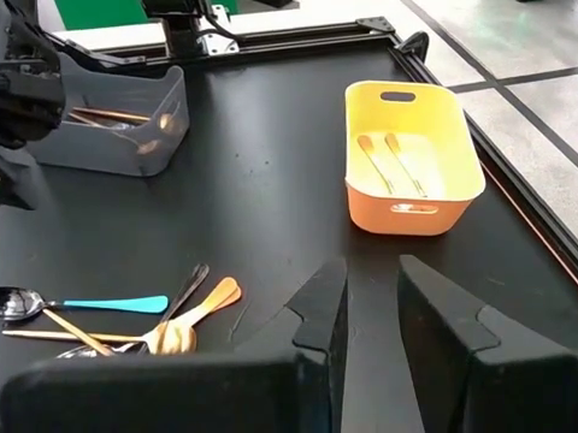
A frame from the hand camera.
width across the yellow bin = 16.7 cm
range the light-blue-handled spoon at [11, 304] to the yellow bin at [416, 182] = 46.2 cm
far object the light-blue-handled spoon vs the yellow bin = the yellow bin
